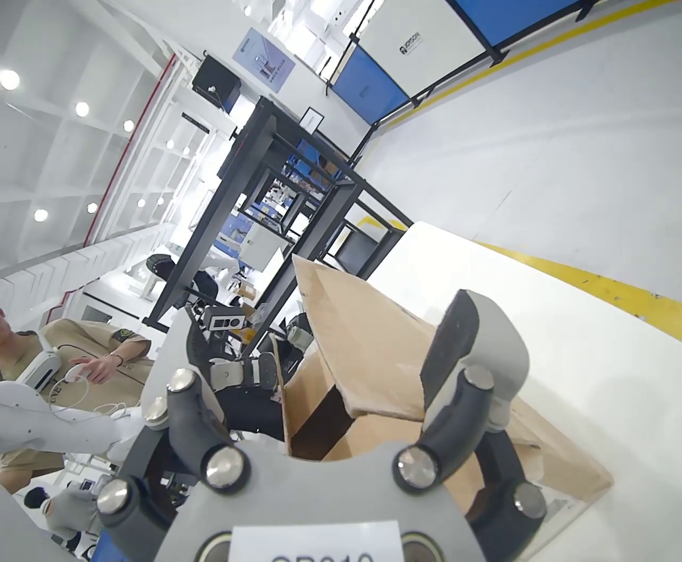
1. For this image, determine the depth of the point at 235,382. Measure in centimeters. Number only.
42.4
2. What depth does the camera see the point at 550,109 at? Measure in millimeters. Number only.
1316
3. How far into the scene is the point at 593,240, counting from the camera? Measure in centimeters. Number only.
84.3
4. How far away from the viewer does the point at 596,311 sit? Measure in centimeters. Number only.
26.0
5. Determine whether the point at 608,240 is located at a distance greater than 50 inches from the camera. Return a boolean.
false
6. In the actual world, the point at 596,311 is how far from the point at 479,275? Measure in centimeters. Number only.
17.0
